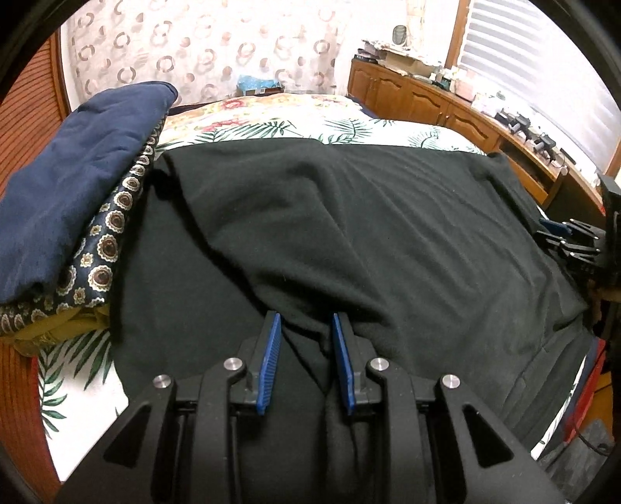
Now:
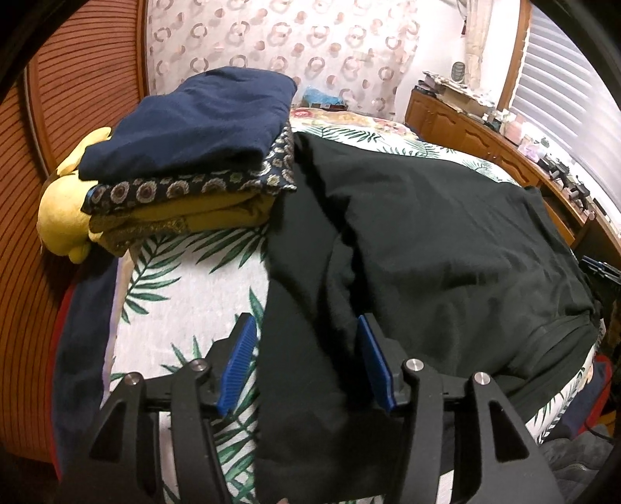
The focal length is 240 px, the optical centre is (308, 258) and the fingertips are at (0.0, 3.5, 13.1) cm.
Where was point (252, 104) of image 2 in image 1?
[94, 150]
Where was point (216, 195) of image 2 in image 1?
[51, 316]
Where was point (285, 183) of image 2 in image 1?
[92, 295]
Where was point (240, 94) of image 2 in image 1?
[91, 136]
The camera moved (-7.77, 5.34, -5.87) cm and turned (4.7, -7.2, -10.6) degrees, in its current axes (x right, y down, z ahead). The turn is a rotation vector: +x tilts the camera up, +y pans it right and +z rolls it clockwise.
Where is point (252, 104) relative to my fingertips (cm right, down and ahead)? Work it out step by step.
Same point in image 1: (94, 150)
Lens distortion: too large to triangulate
Estimated depth ≈ 19.6 cm
Right of the camera ≈ -5.5 cm
Down from the camera ≈ -15.2 cm
Offset = (right, down, depth) − fingertips = (-5.5, -15.2, 19.6) − (0.0, 3.5, 13.1) = (-5.5, -18.7, 6.5) cm
Between the fingers? no
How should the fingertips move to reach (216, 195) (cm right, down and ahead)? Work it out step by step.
Same point in image 1: (51, 316)
Lens distortion: too large to triangulate
Estimated depth ≈ 14.4 cm
Right of the camera ≈ -5.9 cm
Down from the camera ≈ -4.1 cm
Offset = (right, down, depth) − fingertips = (-5.9, -4.1, 14.4) − (0.0, 3.5, 13.1) = (-5.9, -7.6, 1.3) cm
Between the fingers? no
